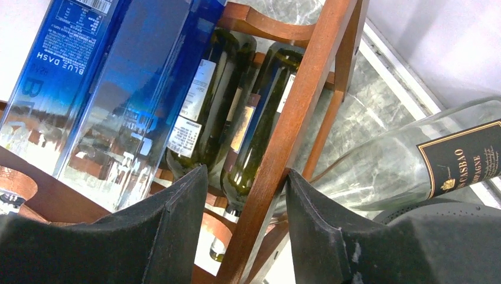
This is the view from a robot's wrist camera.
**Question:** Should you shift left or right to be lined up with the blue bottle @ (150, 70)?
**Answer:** My answer: left.

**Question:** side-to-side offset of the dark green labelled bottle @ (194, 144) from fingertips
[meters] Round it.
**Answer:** From here, 0.06 m to the left.

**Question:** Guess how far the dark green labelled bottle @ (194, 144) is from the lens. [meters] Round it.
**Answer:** Roughly 0.27 m from the viewpoint.

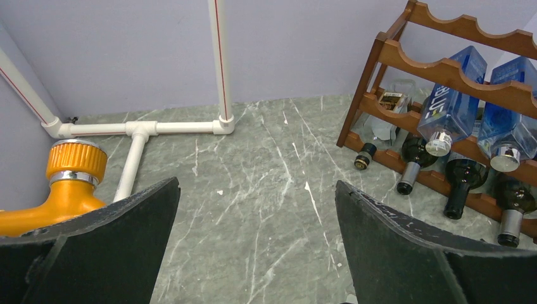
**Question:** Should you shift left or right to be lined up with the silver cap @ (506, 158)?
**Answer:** My answer: right.

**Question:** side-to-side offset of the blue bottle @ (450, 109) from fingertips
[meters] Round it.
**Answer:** From here, 0.30 m to the right.

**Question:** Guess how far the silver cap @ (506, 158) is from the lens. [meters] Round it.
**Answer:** Roughly 0.41 m from the viewpoint.

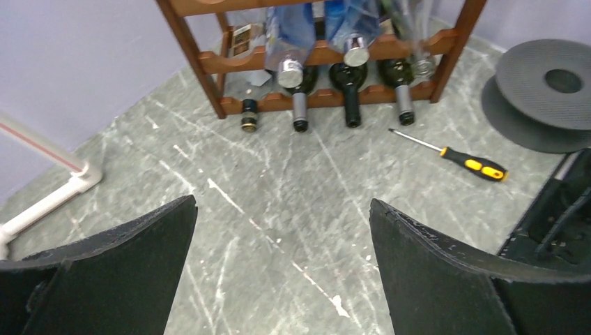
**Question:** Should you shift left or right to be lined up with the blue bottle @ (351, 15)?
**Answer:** My answer: right.

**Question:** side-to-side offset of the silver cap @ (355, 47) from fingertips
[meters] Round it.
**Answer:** From here, 0.09 m to the right.

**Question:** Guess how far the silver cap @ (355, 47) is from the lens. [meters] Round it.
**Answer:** Roughly 0.41 m from the viewpoint.

